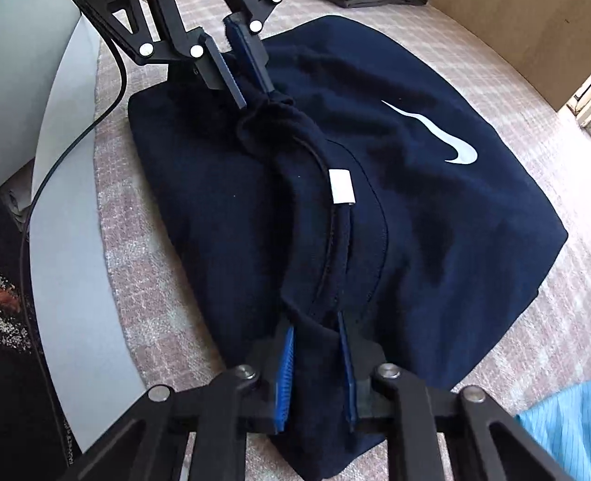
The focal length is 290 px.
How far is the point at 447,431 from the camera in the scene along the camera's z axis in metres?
0.063

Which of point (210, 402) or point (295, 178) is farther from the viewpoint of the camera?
point (295, 178)

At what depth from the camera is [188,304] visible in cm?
16.0

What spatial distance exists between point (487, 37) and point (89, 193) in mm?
690

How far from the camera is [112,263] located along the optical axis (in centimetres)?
16.5

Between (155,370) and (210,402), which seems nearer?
(210,402)

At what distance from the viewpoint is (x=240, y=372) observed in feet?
0.258

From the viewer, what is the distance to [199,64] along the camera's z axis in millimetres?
156

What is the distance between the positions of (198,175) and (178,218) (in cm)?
2.9

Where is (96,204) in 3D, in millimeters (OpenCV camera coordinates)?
(-157, -28, 182)

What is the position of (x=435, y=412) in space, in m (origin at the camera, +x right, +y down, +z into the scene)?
(0.040, 0.050, 0.064)

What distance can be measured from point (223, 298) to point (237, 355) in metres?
0.029

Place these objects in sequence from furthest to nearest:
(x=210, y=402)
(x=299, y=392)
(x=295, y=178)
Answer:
(x=295, y=178) → (x=299, y=392) → (x=210, y=402)

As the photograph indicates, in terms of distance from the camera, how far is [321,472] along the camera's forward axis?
10.2cm

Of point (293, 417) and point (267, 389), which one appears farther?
point (293, 417)

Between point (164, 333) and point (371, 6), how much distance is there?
55.6 cm

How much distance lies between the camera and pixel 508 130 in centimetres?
25.2

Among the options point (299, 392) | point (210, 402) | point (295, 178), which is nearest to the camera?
point (210, 402)

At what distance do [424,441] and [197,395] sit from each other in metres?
0.064

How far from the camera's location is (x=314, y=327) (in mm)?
112

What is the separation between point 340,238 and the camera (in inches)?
5.30

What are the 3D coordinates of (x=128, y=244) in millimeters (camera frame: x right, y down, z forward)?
(-114, 3, 170)

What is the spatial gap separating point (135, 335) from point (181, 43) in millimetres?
185
